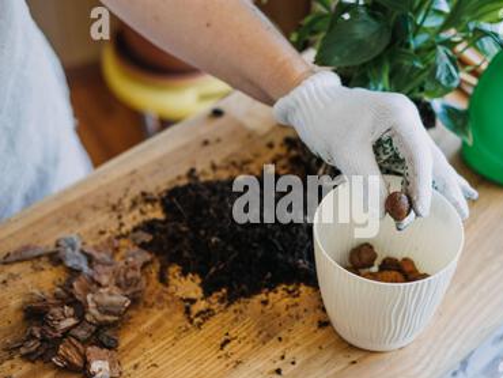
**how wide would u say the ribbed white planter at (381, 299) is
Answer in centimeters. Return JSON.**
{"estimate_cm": 15}

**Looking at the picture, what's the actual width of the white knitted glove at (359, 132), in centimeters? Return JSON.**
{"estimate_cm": 9}

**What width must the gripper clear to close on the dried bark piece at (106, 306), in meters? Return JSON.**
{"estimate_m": 0.04}

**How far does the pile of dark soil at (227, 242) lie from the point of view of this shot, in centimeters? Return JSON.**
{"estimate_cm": 112}

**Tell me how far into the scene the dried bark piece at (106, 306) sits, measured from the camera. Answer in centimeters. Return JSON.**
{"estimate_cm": 106}

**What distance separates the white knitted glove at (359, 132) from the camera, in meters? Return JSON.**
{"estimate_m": 1.03}

